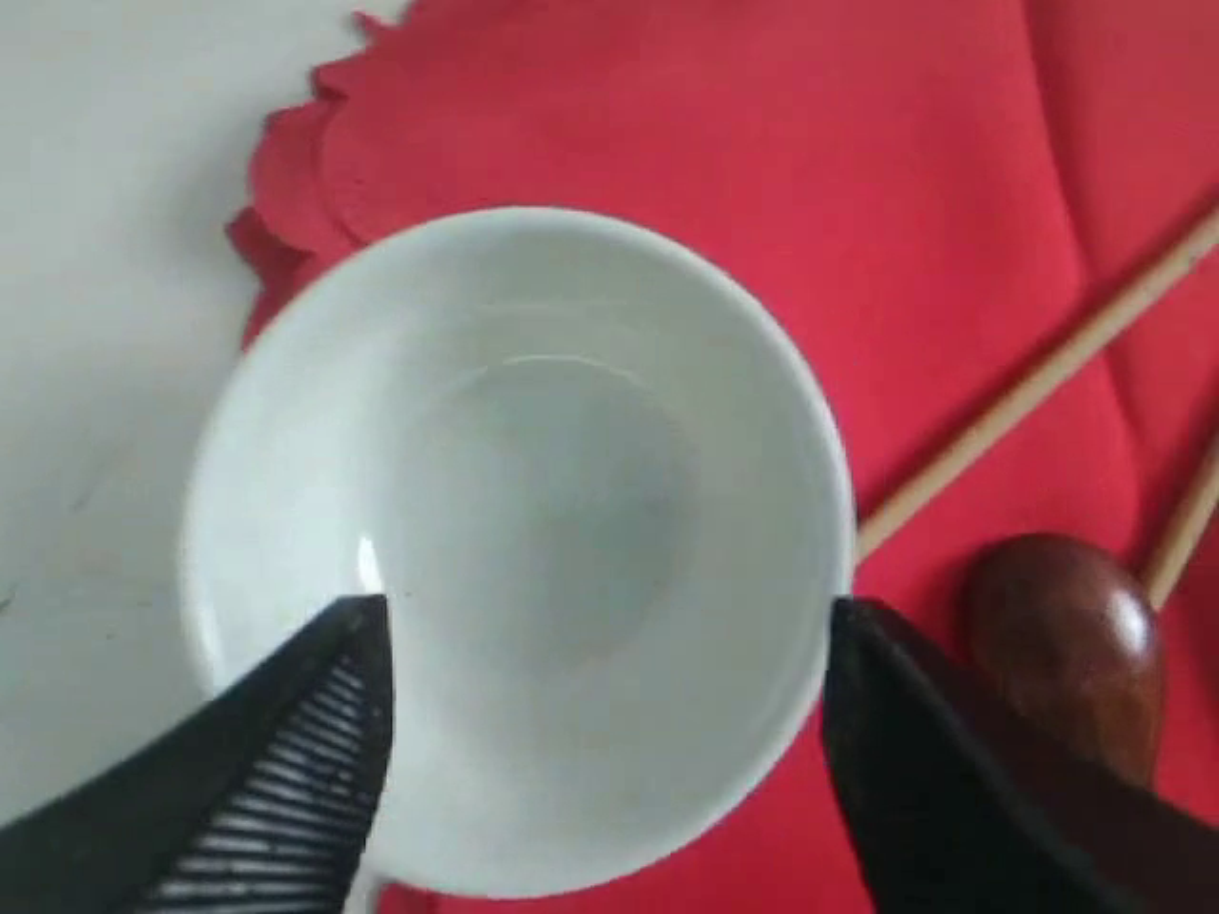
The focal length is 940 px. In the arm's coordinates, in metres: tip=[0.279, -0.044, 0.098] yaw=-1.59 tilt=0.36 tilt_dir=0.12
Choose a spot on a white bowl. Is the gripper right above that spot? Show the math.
White bowl: at (517, 496)
Where the gripper would land: (635, 545)
Error right in the image ≈ -0.029 m
Error up in the image ≈ 0.011 m
Image right, in the arm's axes = (cos(yaw), sin(yaw)) = (cos(-1.59), sin(-1.59)) = (-0.019, -1.000)
Image up, in the arm's axes = (-sin(yaw), cos(yaw)) = (1.000, -0.019)
Move = error right × image right + error up × image up = -0.029 × (-0.019, -1.000) + 0.011 × (1.000, -0.019) = (0.012, 0.029) m
New position = tip + move = (0.279, -0.044) + (0.012, 0.029) = (0.291, -0.015) m
Distance to move = √(0.012² + 0.029²) = 0.031 m
Lined up (within 0.02 m)? 0.031 ≥ 0.02, so no
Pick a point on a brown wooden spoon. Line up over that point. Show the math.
Brown wooden spoon: at (1067, 650)
Where the gripper would land: (635, 545)
Error right in the image ≈ 0.095 m
Error up in the image ≈ -0.019 m
Image right, in the arm's axes = (cos(yaw), sin(yaw)) = (cos(-1.59), sin(-1.59)) = (-0.019, -1.000)
Image up, in the arm's axes = (-sin(yaw), cos(yaw)) = (1.000, -0.019)
Move = error right × image right + error up × image up = 0.095 × (-0.019, -1.000) + (-0.019) × (1.000, -0.019) = (-0.021, -0.095) m
New position = tip + move = (0.279, -0.044) + (-0.021, -0.095) = (0.258, -0.139) m
Distance to move = √((-0.021)² + (-0.095)²) = 0.097 m
Lined up already (within 0.02 m)? 0.097 ≥ 0.02, so no
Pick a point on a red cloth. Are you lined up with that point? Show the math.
Red cloth: at (762, 191)
Where the gripper would land: (635, 545)
Error right in the image ≈ 0.030 m
Error up in the image ≈ 0.087 m
Image right, in the arm's axes = (cos(yaw), sin(yaw)) = (cos(-1.59), sin(-1.59)) = (-0.019, -1.000)
Image up, in the arm's axes = (-sin(yaw), cos(yaw)) = (1.000, -0.019)
Move = error right × image right + error up × image up = 0.030 × (-0.019, -1.000) + 0.087 × (1.000, -0.019) = (0.086, -0.032) m
New position = tip + move = (0.279, -0.044) + (0.086, -0.032) = (0.365, -0.076) m
Distance to move = √(0.086² + (-0.032)²) = 0.092 m
Lined up (within 0.02 m)? 0.092 ≥ 0.02, so no
